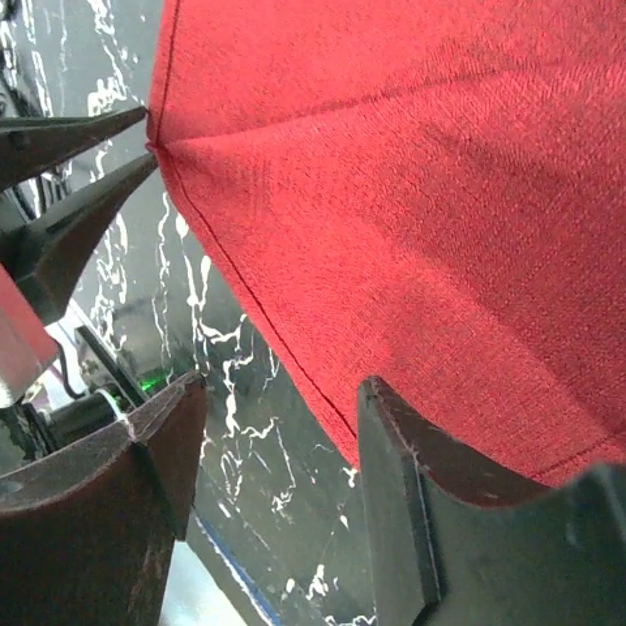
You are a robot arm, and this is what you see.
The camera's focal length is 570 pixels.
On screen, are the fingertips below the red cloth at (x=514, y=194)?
Yes.
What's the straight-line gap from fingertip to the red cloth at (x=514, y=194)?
Approx. 82 millimetres.
